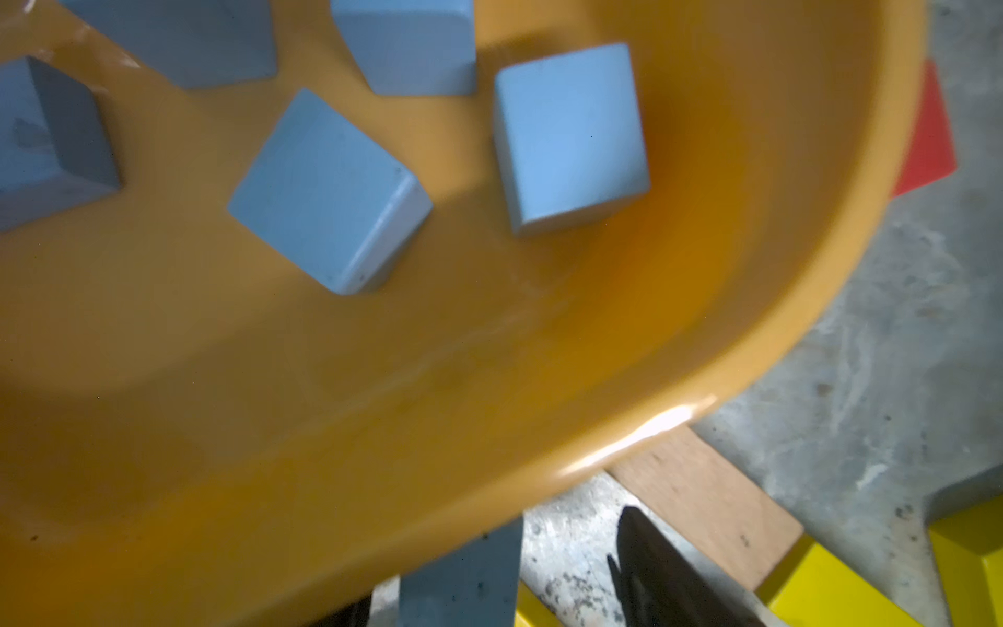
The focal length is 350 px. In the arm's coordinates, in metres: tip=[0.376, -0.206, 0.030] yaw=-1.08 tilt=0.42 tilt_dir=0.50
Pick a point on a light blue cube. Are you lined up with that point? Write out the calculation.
Light blue cube: at (329, 199)
Spot straight below the gripper: (495, 518)
Gap right in the image ≈ -0.036 m
Gap up in the image ≈ 0.076 m
Image right, in the arm's axes = (cos(yaw), sin(yaw)) = (cos(-1.08), sin(-1.08)) = (0.471, -0.882)
Image up, in the arm's axes = (-sin(yaw), cos(yaw)) = (0.882, 0.471)
Move = gap right × image right + gap up × image up = -0.036 × (0.471, -0.882) + 0.076 × (0.882, 0.471) = (0.050, 0.068) m
New position = tip + move = (0.376, -0.206) + (0.050, 0.068) = (0.426, -0.138) m
Length of the move = √(0.050² + 0.068²) = 0.084 m
Lined up (within 0.02 m)? 0.084 ≥ 0.02, so no
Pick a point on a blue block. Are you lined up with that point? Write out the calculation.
Blue block: at (409, 40)
Spot straight below the gripper: (495, 518)
Gap right in the image ≈ -0.019 m
Gap up in the image ≈ 0.111 m
Image right, in the arm's axes = (cos(yaw), sin(yaw)) = (cos(-1.08), sin(-1.08)) = (0.471, -0.882)
Image up, in the arm's axes = (-sin(yaw), cos(yaw)) = (0.882, 0.471)
Move = gap right × image right + gap up × image up = -0.019 × (0.471, -0.882) + 0.111 × (0.882, 0.471) = (0.089, 0.069) m
New position = tip + move = (0.376, -0.206) + (0.089, 0.069) = (0.465, -0.137) m
Length of the move = √(0.089² + 0.069²) = 0.113 m
Lined up (within 0.02 m)? 0.113 ≥ 0.02, so no
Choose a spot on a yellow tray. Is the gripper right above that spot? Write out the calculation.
Yellow tray: at (259, 438)
Spot straight below the gripper: (495, 518)
Gap right in the image ≈ -0.073 m
Gap up in the image ≈ 0.015 m
Image right, in the arm's axes = (cos(yaw), sin(yaw)) = (cos(-1.08), sin(-1.08)) = (0.471, -0.882)
Image up, in the arm's axes = (-sin(yaw), cos(yaw)) = (0.882, 0.471)
Move = gap right × image right + gap up × image up = -0.073 × (0.471, -0.882) + 0.015 × (0.882, 0.471) = (-0.021, 0.071) m
New position = tip + move = (0.376, -0.206) + (-0.021, 0.071) = (0.355, -0.135) m
Length of the move = √((-0.021)² + 0.071²) = 0.074 m
Lined up (within 0.02 m)? 0.074 ≥ 0.02, so no
